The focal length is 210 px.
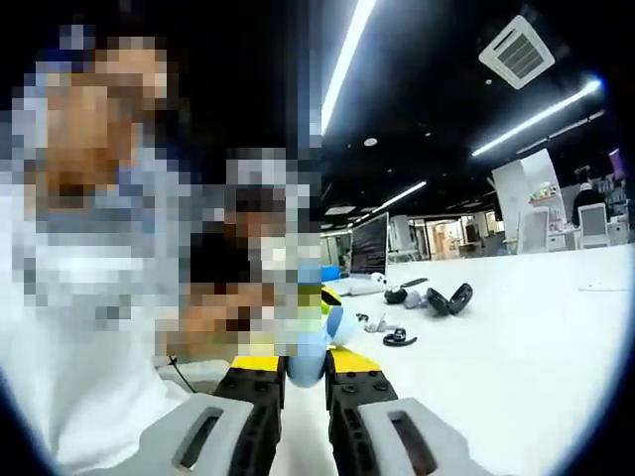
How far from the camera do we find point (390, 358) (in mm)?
214

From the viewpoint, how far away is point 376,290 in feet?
2.050

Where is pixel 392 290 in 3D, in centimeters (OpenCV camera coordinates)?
(19.8, 9.5, 46.6)

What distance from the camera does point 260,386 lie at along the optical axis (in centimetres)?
6.8

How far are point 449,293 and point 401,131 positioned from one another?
2.996 meters

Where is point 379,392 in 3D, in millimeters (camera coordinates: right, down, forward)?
(27, 54, 63)

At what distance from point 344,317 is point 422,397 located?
0.117 meters

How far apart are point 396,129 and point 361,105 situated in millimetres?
753

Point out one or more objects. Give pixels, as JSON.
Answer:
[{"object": "black open case", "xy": [449, 298]}]

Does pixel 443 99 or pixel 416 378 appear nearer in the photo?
pixel 416 378

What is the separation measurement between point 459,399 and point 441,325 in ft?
0.597

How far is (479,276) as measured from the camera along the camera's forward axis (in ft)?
1.646

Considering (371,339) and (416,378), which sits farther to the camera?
(371,339)

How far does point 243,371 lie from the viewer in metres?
0.076

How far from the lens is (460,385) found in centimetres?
11.9

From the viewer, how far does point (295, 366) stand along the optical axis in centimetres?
9.3

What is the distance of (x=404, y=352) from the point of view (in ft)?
0.718

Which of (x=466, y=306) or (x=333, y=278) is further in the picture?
(x=333, y=278)
